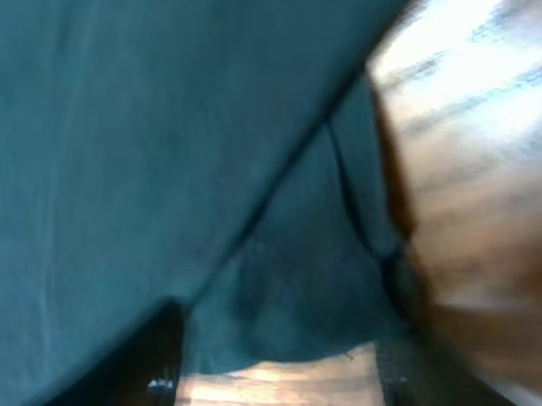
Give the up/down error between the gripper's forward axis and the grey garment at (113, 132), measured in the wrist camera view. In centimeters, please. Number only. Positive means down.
-2.3
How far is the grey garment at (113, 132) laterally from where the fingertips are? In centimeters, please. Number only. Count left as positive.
+4.9
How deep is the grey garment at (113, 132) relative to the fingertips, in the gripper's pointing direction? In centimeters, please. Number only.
5.0
